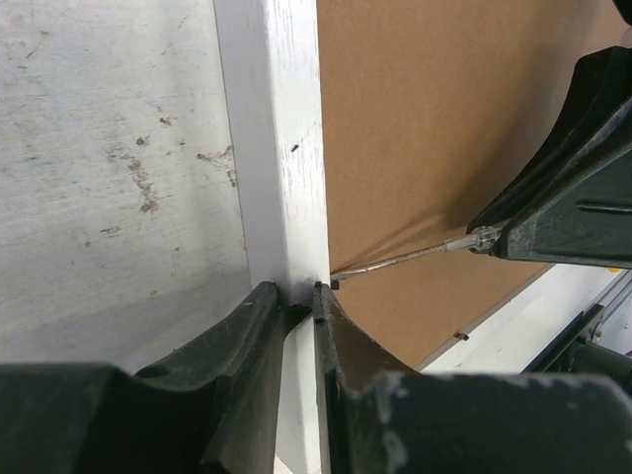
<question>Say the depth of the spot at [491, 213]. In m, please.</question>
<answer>0.190 m</answer>
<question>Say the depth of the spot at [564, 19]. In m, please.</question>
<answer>0.238 m</answer>
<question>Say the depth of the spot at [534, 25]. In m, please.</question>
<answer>0.221 m</answer>
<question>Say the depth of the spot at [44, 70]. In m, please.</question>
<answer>0.102 m</answer>
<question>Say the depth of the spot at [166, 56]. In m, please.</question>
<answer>0.120 m</answer>
